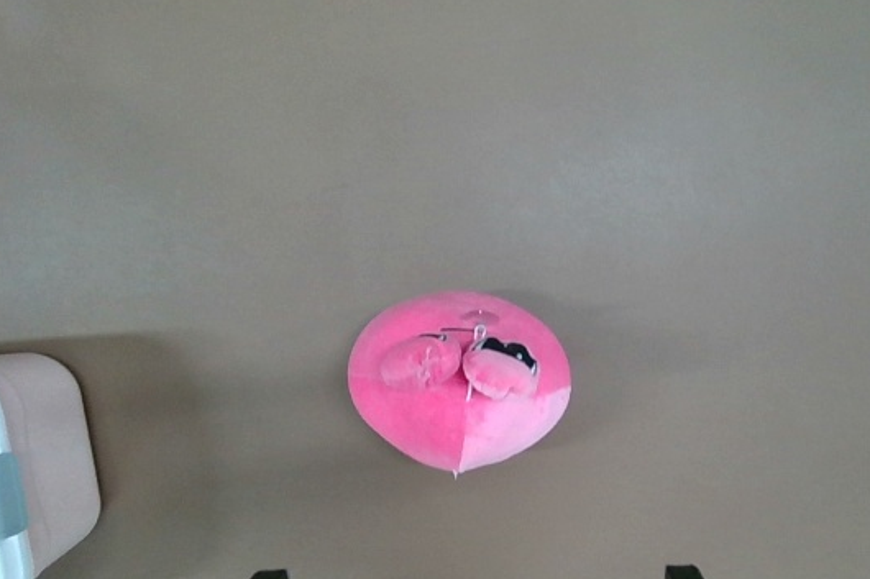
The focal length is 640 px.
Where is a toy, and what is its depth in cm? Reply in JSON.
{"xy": [460, 384], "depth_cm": 47.2}
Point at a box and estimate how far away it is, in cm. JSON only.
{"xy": [35, 463], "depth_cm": 52.6}
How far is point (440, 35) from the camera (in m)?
0.581
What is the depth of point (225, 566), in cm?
65.1
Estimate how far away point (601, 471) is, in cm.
63.9
